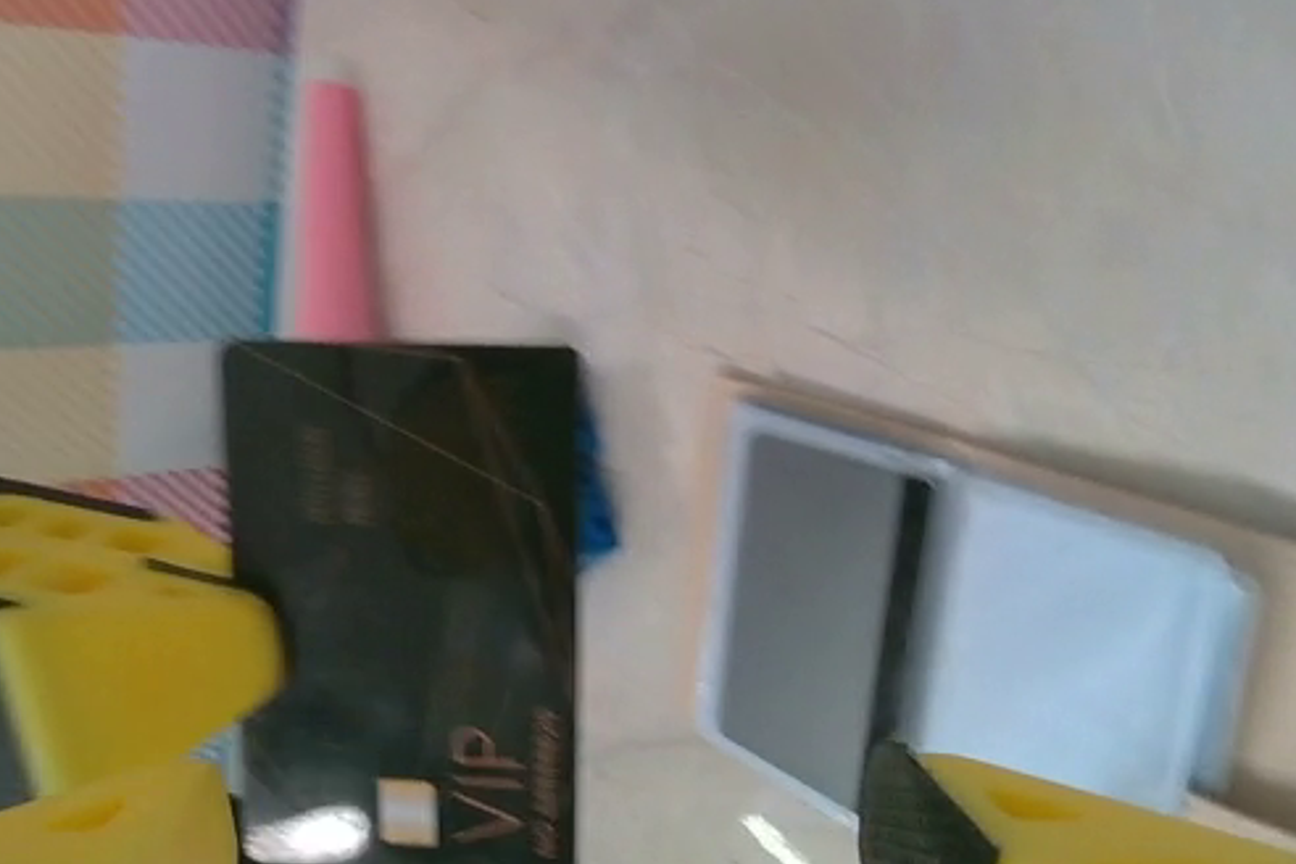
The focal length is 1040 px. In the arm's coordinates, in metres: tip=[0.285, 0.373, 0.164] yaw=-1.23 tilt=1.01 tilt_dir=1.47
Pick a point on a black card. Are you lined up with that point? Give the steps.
Black card: pixel (404, 601)
Where the gripper would land if it went straight down: (1252, 574)
Gap right in the image ≈ -0.063 m
Gap up in the image ≈ 0.003 m
Image right, in the arm's axes = (cos(yaw), sin(yaw)) = (cos(-1.23), sin(-1.23)) = (0.334, -0.942)
Image up, in the arm's axes = (-sin(yaw), cos(yaw)) = (0.942, 0.334)
Move = gap right × image right + gap up × image up = -0.063 × (0.334, -0.942) + 0.003 × (0.942, 0.334) = (-0.018, 0.060) m
Target = tip + move = (0.285, 0.373) + (-0.018, 0.060) = (0.267, 0.433) m
Length of the move = √((-0.018)² + 0.060²) = 0.063 m
Lined up (within 0.02 m)? 0.063 ≥ 0.02, so no
